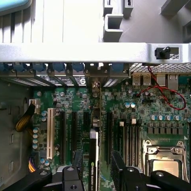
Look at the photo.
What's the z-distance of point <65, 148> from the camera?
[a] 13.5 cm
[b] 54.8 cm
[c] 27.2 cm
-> c
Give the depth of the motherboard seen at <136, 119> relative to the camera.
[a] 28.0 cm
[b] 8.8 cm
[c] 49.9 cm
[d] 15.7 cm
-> a
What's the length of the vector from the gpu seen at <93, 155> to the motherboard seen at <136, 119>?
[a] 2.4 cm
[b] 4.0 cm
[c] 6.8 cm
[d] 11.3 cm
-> d
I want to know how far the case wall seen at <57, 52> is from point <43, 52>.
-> 1.2 cm.
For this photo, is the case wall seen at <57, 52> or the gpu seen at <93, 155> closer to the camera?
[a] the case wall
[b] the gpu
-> a
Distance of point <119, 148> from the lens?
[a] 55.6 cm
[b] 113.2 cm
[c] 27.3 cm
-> c
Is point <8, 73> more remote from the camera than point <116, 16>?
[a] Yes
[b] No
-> b
